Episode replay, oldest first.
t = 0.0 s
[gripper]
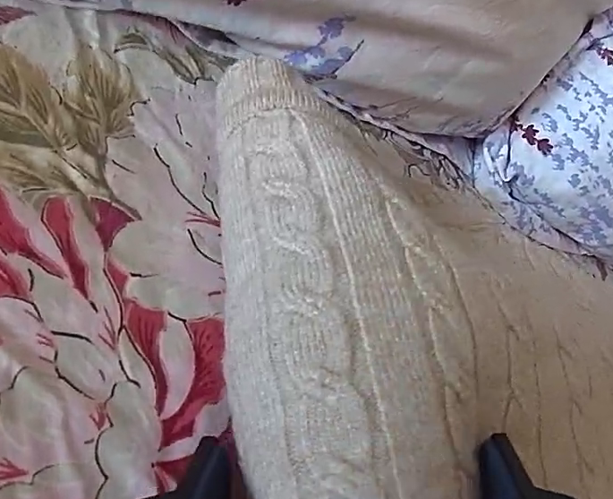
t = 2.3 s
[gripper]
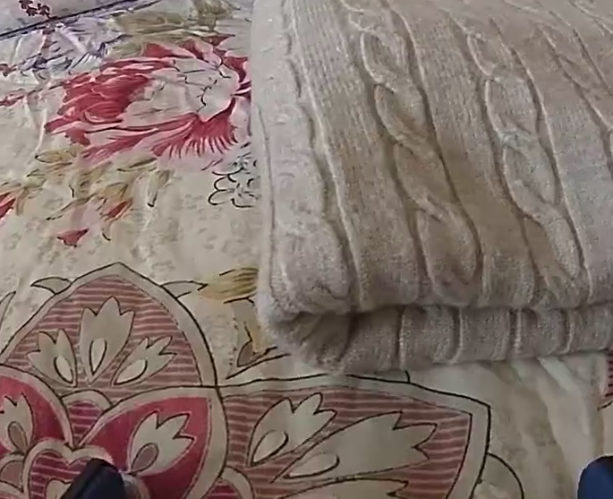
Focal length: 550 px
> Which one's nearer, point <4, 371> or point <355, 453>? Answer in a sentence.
I'd say point <355, 453>.
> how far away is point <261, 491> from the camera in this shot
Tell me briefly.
10.8 cm or so.
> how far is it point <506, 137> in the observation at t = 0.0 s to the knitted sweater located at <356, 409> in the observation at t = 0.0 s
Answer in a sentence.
I get 22.6 cm.
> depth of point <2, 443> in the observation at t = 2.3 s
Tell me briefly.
Estimated at 12.0 cm.
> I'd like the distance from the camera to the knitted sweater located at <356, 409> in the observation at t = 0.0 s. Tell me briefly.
Roughly 9.9 cm.
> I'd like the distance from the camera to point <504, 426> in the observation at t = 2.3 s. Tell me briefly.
Maybe 11.3 cm.
